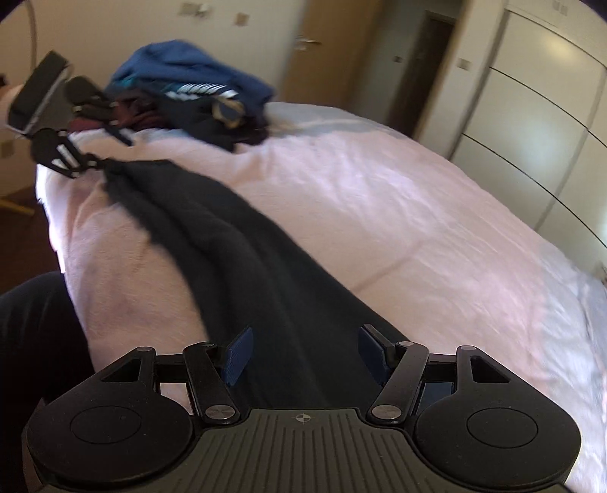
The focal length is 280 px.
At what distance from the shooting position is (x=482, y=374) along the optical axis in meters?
0.07

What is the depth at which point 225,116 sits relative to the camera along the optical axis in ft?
1.70

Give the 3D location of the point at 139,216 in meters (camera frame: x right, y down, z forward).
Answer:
(-0.208, -0.056, 0.306)

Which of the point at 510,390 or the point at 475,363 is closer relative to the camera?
the point at 510,390

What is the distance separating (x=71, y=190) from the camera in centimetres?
31.5

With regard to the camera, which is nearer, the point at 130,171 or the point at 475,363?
the point at 475,363

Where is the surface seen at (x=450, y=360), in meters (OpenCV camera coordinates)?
(0.048, 0.033, 0.082)

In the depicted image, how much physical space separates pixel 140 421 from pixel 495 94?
2.26 meters

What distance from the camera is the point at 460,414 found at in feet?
0.17

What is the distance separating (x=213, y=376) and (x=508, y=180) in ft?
7.01

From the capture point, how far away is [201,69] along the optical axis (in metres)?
0.51

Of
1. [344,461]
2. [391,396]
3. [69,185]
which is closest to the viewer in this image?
[344,461]

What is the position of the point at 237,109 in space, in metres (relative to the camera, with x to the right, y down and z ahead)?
(-0.146, -0.320, 0.524)

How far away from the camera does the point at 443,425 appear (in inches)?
1.89

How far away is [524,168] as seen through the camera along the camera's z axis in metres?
1.43

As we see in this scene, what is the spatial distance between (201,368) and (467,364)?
0.270ft

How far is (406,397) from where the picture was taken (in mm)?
62

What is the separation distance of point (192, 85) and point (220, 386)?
2.105ft

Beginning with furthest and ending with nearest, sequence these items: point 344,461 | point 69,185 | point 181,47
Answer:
point 181,47
point 69,185
point 344,461

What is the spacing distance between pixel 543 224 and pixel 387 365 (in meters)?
2.06

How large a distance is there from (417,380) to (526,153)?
6.897ft

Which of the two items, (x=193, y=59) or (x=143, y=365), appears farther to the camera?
(x=193, y=59)

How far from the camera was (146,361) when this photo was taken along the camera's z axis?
75mm
